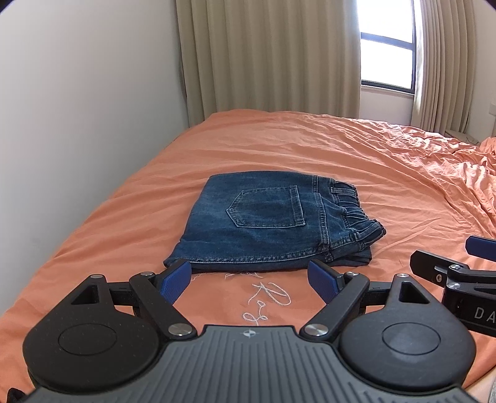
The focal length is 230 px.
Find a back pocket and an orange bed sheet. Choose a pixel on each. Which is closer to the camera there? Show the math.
Back pocket: pixel (264, 207), depth: about 42.8 cm
Orange bed sheet: pixel (427, 186), depth: about 52.6 cm
Compare the depths: 42.8 < 52.6
Closer to the camera: back pocket
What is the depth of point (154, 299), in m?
0.076
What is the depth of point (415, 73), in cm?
134.2
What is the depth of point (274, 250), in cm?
35.0
